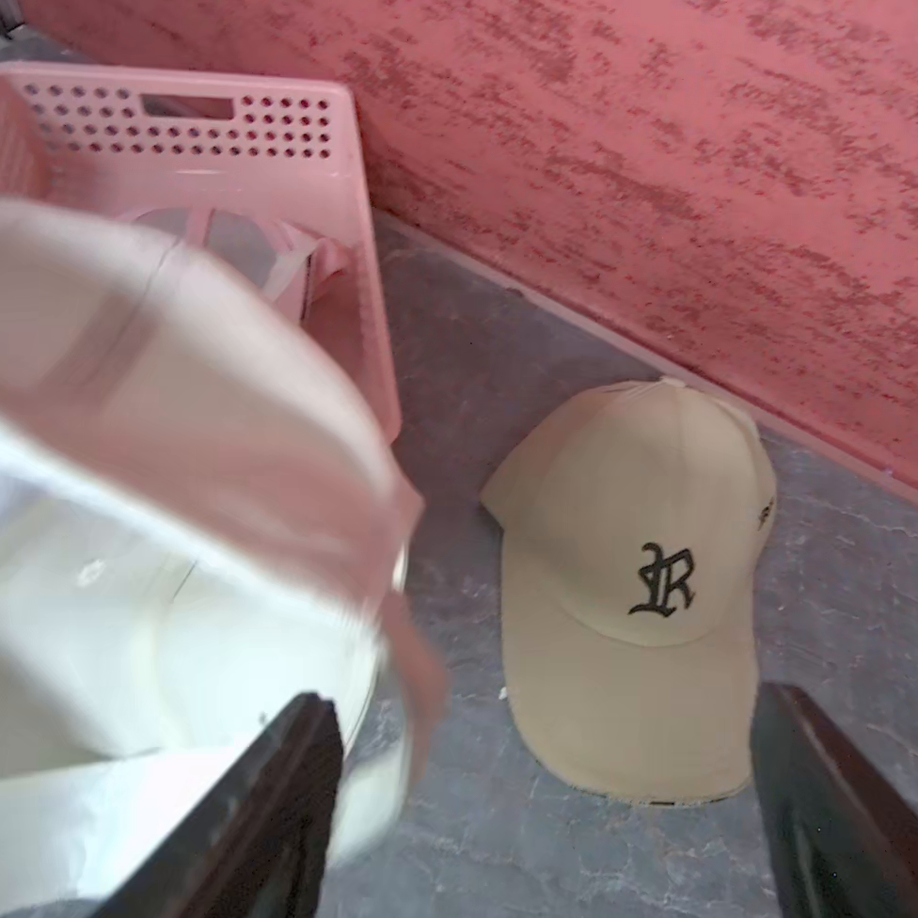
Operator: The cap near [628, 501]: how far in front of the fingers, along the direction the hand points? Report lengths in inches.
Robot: 9.5
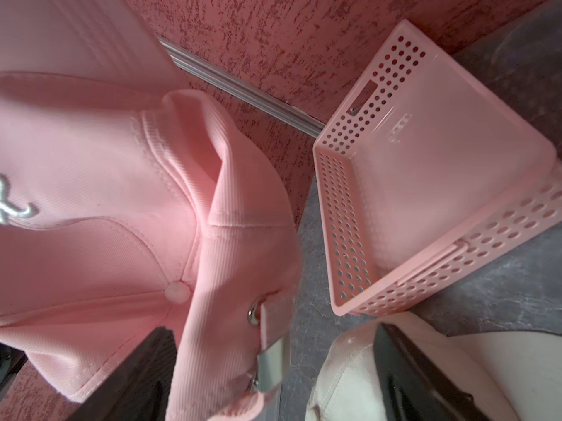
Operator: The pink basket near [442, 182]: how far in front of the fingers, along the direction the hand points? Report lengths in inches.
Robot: 10.0
